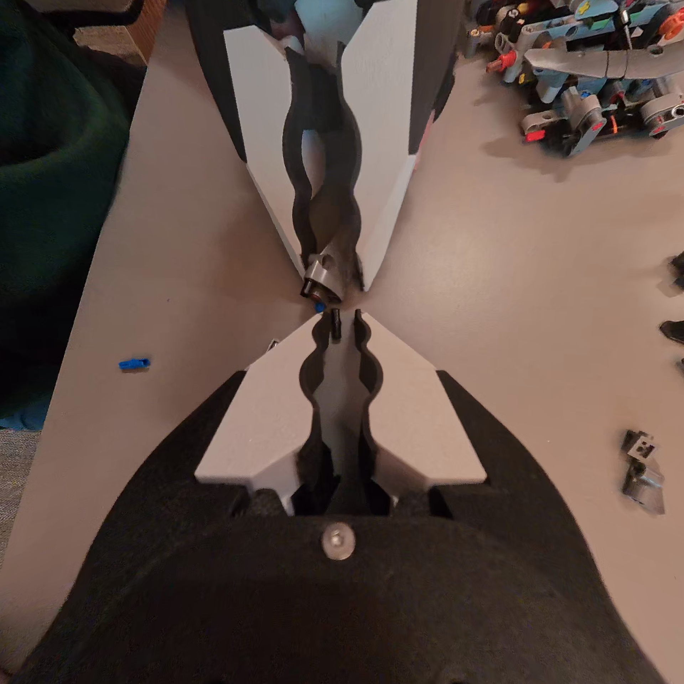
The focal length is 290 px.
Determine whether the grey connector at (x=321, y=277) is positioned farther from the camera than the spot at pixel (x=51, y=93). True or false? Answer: False
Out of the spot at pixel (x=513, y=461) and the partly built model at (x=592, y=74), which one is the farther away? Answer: The more distant is the partly built model at (x=592, y=74).
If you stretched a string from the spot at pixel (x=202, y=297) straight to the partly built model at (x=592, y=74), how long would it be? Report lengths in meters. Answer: Approximately 0.233 meters.
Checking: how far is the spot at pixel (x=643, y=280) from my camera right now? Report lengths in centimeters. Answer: Depth: 14.7 centimeters.
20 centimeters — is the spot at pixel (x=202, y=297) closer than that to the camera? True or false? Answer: True
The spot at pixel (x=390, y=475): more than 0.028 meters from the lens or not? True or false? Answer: True
